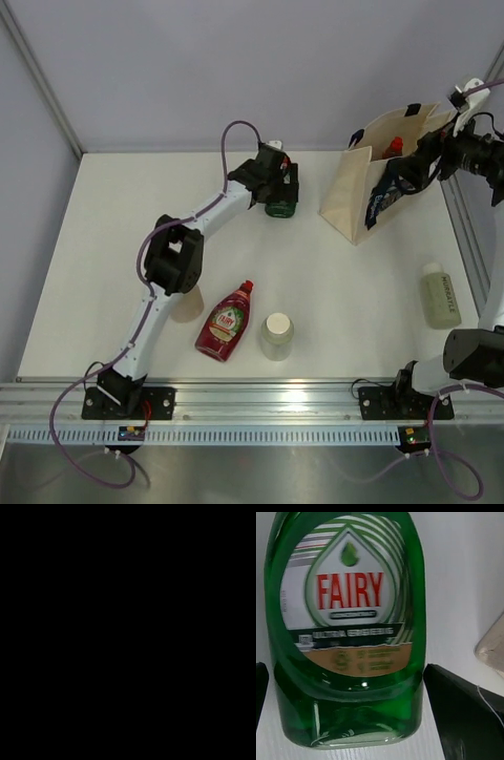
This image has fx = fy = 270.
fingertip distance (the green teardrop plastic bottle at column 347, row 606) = 40 millimetres
